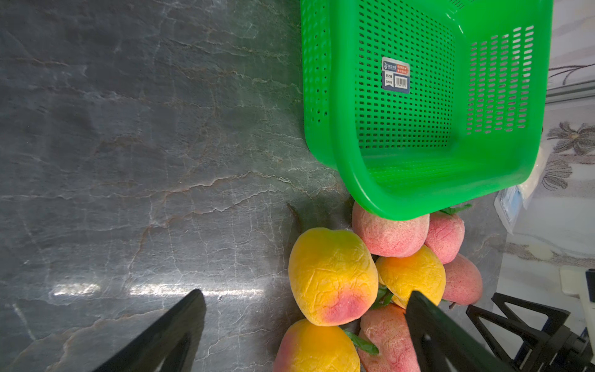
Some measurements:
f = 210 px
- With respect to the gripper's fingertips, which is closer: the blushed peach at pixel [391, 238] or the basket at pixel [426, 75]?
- The blushed peach.
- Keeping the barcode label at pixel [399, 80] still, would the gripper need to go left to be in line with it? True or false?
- False.
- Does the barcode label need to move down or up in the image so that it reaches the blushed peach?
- Down.
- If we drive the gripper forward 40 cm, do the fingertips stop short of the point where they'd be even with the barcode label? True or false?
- False.
